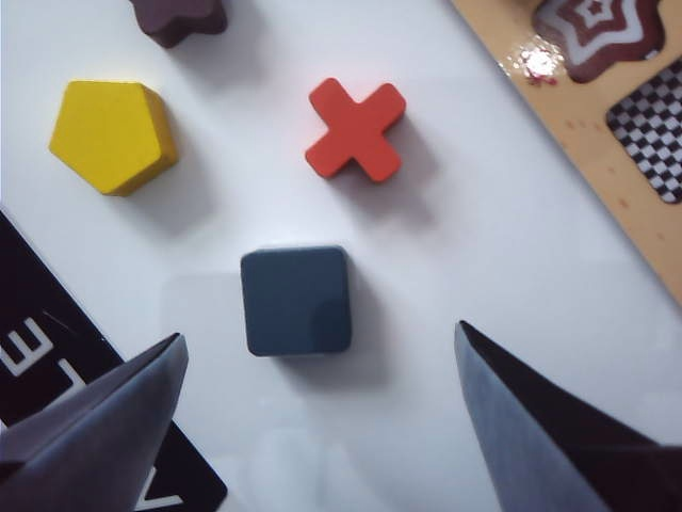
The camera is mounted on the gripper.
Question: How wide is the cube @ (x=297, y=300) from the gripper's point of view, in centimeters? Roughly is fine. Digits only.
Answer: 3

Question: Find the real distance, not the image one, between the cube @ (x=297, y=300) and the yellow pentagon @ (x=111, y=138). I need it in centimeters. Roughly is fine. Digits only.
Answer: 8

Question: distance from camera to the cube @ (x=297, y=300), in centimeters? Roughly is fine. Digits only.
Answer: 15

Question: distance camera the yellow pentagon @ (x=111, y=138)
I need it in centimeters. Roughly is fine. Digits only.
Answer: 15

